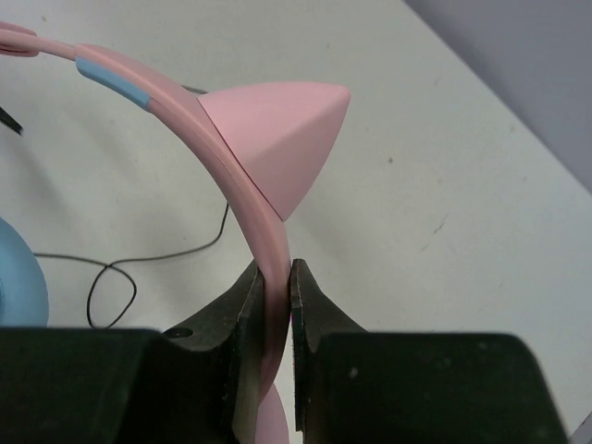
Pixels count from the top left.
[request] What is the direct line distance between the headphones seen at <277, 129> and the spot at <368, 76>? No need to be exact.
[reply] The direct distance between the headphones seen at <277, 129> and the spot at <368, 76> works out to 0.49 metres.
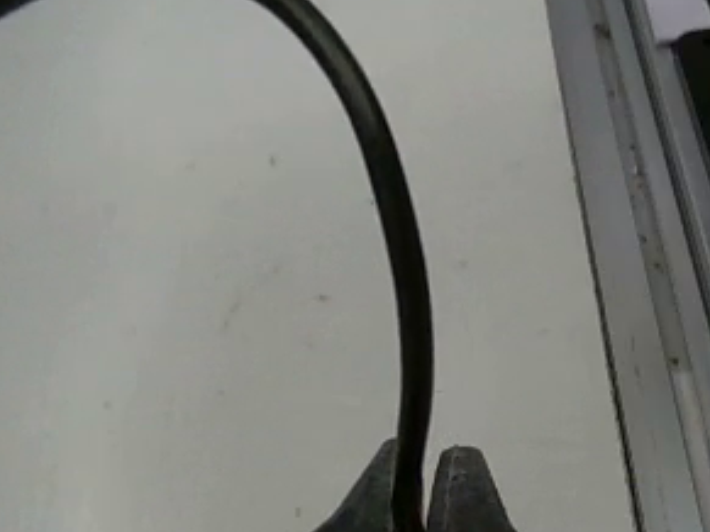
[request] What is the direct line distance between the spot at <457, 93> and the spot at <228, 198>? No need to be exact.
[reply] The direct distance between the spot at <457, 93> and the spot at <228, 198> works out to 0.11 metres.
